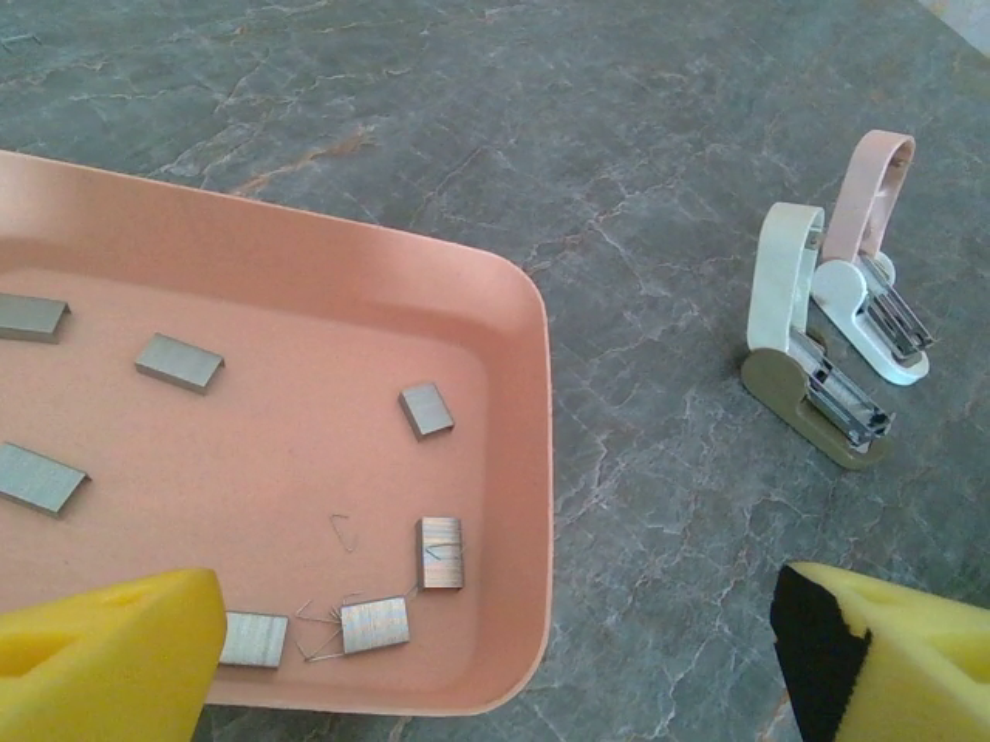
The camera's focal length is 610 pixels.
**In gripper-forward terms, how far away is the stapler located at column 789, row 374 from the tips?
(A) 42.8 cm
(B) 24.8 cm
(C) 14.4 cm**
(C)

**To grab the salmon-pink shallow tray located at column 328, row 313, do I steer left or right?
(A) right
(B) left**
(B)

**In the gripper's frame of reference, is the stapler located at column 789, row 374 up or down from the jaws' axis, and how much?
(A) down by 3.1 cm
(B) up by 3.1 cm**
(A)

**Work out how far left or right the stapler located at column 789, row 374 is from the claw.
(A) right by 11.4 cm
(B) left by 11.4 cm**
(A)

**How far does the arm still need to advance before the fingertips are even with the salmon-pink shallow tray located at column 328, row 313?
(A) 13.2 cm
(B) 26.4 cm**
(A)

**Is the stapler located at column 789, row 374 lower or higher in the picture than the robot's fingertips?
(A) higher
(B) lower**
(A)

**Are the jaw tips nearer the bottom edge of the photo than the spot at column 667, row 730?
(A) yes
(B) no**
(B)

